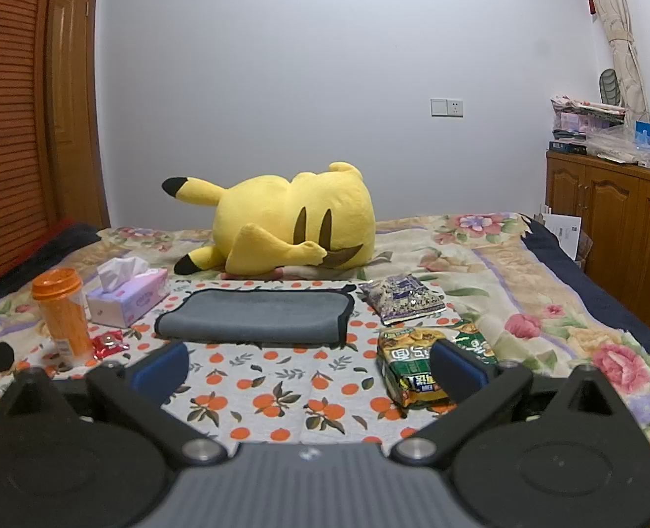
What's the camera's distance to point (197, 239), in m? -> 1.139 meters.
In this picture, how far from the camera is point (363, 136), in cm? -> 177.3 centimeters.
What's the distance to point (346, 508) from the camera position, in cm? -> 4.3 centimeters.
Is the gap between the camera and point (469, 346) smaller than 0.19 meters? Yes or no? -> No.
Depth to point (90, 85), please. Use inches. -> 65.0 inches.
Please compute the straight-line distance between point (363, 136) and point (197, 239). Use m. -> 1.049 meters.
